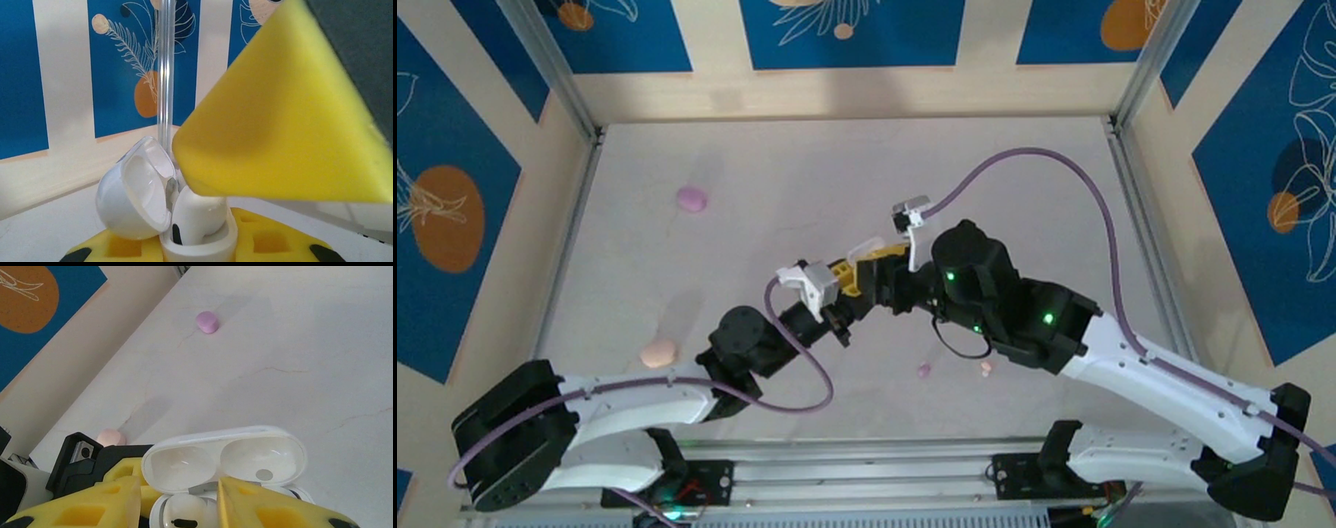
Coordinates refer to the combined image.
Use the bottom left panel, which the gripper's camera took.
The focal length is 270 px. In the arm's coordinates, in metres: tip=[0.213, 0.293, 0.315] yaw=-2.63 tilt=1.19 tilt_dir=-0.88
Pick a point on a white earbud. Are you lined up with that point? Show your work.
White earbud: pixel (186, 516)
Going straight down, the gripper lands at: (186, 494)
Error right in the image ≈ -0.001 m
Error up in the image ≈ -0.008 m
Image right, in the arm's axes = (cos(yaw), sin(yaw)) = (cos(-2.63), sin(-2.63)) = (-0.872, -0.490)
Image up, in the arm's axes = (-sin(yaw), cos(yaw)) = (0.490, -0.872)
Move = error right × image right + error up × image up = -0.001 × (-0.872, -0.490) + (-0.008) × (0.490, -0.872) = (-0.003, 0.007) m
New position = tip + move = (0.213, 0.293) + (-0.003, 0.007) = (0.210, 0.300) m
Length of the move = √((-0.003)² + 0.007²) = 0.008 m
Lined up (within 0.02 m)? 0.008 < 0.02, so yes
